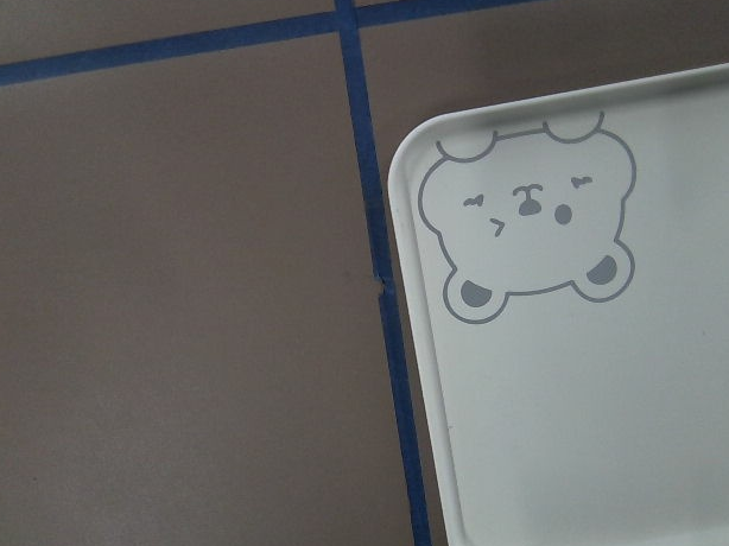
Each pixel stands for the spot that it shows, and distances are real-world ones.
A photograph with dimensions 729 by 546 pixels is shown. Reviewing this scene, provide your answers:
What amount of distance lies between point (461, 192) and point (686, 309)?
5.40 inches

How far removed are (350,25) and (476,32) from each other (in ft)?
0.205

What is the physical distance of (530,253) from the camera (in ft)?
0.956

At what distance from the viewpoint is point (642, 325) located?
29.7 cm

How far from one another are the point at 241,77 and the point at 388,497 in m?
0.242

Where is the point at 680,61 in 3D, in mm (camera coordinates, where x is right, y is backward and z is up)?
(159, -278, 107)

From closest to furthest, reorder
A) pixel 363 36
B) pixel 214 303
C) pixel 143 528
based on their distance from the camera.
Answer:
pixel 363 36 < pixel 214 303 < pixel 143 528

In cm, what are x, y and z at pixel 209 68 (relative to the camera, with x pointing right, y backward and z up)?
(-7.8, -27.7, 10.3)

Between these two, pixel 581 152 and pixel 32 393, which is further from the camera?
pixel 32 393

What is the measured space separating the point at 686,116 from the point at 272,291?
231 millimetres

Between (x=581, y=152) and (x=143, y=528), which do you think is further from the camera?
(x=143, y=528)

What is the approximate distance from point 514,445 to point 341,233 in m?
0.152

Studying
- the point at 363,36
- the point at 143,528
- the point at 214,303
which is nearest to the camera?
the point at 363,36

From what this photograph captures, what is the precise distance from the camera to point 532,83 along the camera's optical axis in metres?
0.280

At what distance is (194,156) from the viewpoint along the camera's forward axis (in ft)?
0.933

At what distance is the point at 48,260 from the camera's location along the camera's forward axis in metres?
0.292

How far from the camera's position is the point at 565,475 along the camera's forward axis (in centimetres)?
30.9

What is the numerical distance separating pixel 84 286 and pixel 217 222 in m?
0.080

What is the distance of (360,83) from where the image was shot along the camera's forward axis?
280 mm

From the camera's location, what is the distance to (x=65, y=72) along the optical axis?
27.7 cm

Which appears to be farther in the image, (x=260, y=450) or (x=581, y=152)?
(x=260, y=450)

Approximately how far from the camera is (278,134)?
28.3 cm

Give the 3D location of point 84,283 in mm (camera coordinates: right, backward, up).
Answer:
(-150, -294, -5)
